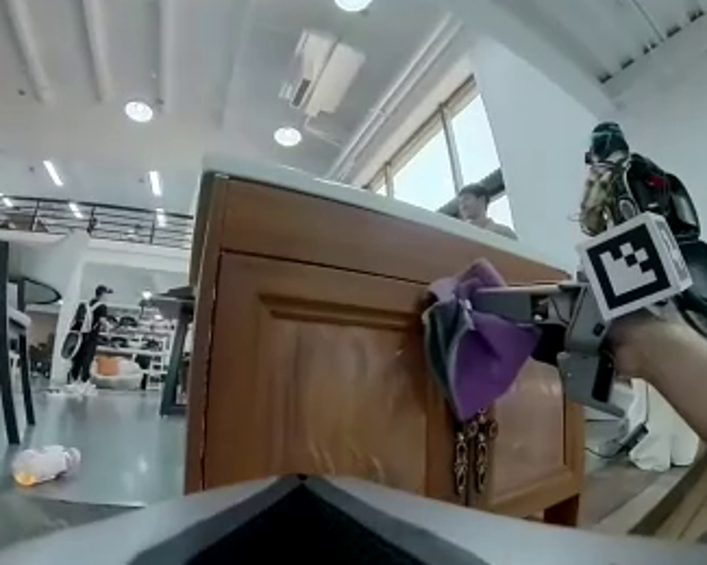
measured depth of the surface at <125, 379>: 15 ft
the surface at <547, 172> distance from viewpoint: 10 ft
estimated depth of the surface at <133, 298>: 18 ft
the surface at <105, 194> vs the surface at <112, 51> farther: The surface at <105, 194>
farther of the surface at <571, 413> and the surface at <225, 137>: The surface at <225, 137>
